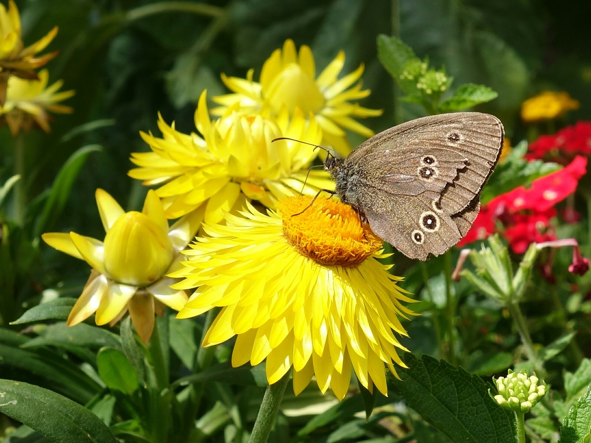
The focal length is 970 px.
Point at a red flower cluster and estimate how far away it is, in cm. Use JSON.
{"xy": [527, 210], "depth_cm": 18.1}
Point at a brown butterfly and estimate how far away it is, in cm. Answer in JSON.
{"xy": [422, 179], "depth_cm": 15.0}
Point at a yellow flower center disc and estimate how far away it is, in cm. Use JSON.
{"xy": [327, 231], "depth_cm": 13.8}
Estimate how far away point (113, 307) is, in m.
0.14
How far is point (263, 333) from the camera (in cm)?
12.8
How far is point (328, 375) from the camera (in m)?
0.13
